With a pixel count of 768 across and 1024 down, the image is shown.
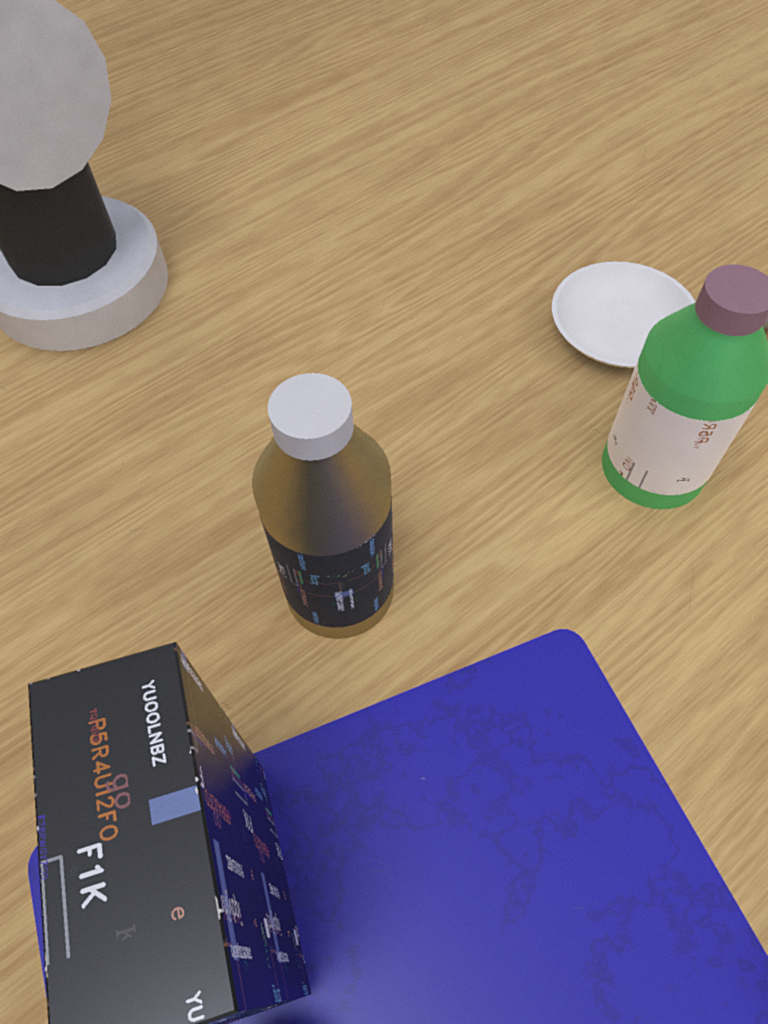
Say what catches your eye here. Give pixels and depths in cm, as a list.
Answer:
- box (155, 852): 18.8 cm

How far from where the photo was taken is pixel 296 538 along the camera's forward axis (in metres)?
0.300

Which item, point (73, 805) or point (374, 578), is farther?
point (374, 578)

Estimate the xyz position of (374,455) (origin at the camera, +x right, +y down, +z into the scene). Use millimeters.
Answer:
(-4, -22, 301)

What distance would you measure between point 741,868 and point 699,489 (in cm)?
18.9

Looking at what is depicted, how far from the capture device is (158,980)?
0.174 meters

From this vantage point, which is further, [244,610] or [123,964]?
[244,610]

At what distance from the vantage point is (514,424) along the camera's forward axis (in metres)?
0.455

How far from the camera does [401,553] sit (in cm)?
41.1

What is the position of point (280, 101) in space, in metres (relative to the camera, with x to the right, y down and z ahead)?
(-0.087, -0.344, 0.635)

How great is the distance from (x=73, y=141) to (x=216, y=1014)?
0.409 meters

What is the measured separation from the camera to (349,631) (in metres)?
0.380

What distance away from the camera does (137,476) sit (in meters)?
0.441

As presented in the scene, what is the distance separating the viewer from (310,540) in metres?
0.299

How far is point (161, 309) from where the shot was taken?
1.678 ft

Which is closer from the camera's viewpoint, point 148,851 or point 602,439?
point 148,851

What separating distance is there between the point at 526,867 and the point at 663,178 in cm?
49.5

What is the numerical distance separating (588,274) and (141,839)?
436 mm
